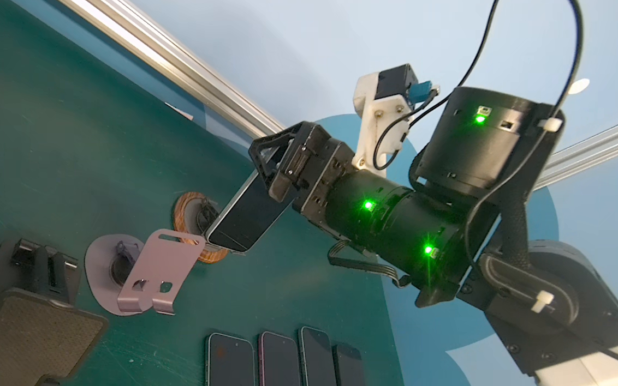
d(the point at (x=345, y=371), the black stand at (x=30, y=336)): 49.4 cm
the black stand at (x=30, y=336) distance from viewpoint: 18.9 cm
the point at (x=461, y=168) ↔ the point at (x=278, y=279) distance: 35.0 cm
farther item, the point at (x=345, y=371) vs the point at (x=461, y=168): the point at (x=345, y=371)
camera-to-point at (x=538, y=128) distance: 25.0 cm
camera proximity the point at (x=534, y=124) vs the point at (x=188, y=158): the point at (x=534, y=124)
depth of the point at (x=278, y=279): 55.1 cm
